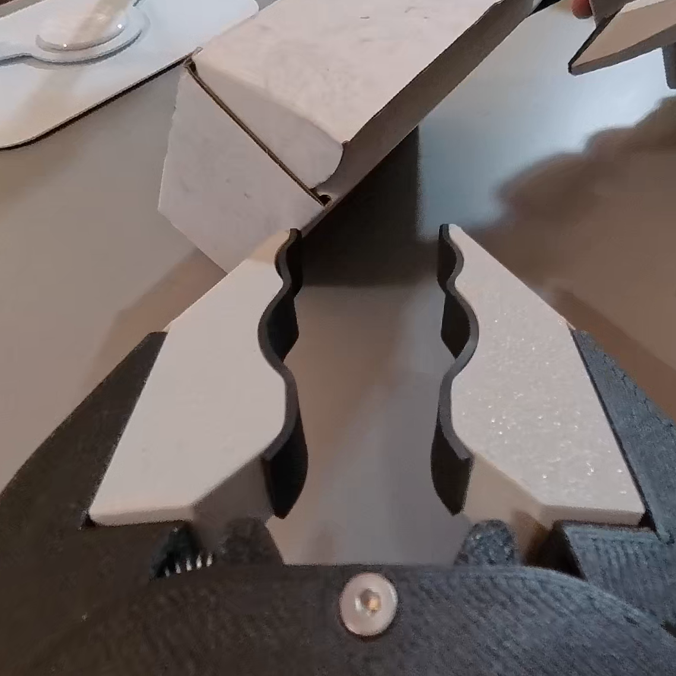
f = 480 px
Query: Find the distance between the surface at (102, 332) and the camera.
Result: 221mm
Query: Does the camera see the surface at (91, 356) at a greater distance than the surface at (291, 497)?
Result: yep
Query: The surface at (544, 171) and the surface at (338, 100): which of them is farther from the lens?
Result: the surface at (544, 171)
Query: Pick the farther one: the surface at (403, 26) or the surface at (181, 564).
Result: the surface at (403, 26)
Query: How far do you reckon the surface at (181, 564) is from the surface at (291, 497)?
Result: 20mm
